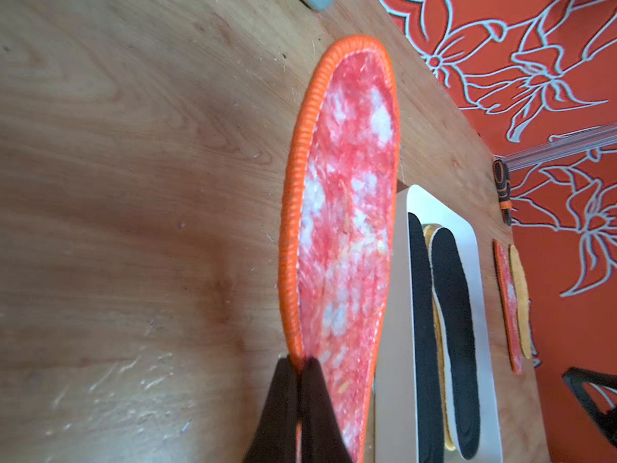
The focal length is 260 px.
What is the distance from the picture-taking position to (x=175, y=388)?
0.13m

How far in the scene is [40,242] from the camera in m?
0.10

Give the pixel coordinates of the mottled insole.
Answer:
(345, 223)

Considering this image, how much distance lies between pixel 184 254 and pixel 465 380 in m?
0.34

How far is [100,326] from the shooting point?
0.12 metres

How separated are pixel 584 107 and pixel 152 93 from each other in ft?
2.90

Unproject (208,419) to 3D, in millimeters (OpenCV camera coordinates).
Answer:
(-55, 96, 141)

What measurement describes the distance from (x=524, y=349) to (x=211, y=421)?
696mm

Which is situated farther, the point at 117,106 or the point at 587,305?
the point at 587,305

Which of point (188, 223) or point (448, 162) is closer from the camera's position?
point (188, 223)

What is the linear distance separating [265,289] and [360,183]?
99 millimetres

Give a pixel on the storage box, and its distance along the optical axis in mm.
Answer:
[397, 320], 232 mm

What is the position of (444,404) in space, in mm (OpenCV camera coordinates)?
(142, 170, 285)

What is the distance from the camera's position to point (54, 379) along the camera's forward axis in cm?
10.3

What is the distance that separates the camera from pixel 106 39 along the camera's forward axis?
131mm

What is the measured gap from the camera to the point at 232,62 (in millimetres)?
187

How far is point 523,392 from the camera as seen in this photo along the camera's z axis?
54.4 centimetres

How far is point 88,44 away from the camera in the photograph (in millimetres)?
125

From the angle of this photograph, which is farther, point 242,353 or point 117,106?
point 242,353
